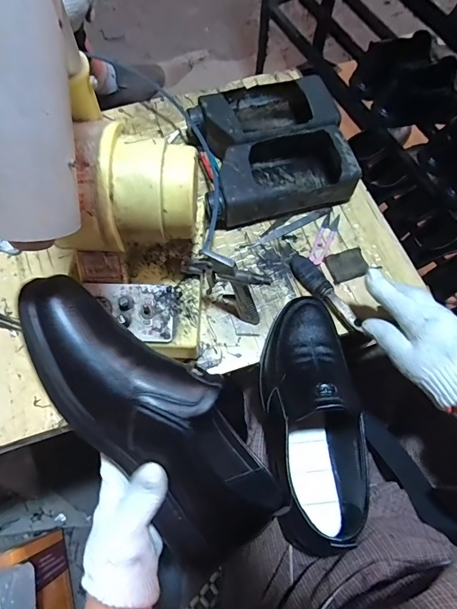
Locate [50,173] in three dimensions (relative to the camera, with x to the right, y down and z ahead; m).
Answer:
(-0.104, -0.077, 0.222)

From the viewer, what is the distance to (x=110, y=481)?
1.046 ft

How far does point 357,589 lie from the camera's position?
0.33 metres

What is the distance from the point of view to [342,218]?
0.58m

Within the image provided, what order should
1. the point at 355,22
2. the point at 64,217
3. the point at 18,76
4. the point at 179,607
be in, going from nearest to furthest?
the point at 18,76, the point at 64,217, the point at 179,607, the point at 355,22

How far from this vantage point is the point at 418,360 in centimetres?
38.6

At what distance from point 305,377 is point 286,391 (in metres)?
0.03

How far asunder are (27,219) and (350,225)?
47.6cm

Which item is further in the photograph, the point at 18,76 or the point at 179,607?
the point at 179,607

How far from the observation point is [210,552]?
30.1 cm

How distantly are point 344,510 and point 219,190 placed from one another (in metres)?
0.42

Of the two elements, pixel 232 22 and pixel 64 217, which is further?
pixel 232 22

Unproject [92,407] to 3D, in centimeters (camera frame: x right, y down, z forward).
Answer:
(-10.5, 7.9, 28.3)

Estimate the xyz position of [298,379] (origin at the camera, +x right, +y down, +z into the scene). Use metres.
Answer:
(0.077, 0.083, 0.406)

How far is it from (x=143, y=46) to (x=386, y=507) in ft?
5.81

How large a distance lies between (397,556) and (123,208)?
41.9 centimetres

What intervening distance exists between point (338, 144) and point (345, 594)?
0.56 metres

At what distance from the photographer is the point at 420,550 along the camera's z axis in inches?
13.96

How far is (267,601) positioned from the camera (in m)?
0.37

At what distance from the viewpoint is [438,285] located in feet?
3.10

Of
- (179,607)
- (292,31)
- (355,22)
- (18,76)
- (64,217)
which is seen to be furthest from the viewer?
(355,22)

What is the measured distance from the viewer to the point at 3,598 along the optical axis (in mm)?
507

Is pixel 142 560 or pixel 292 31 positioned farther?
pixel 292 31
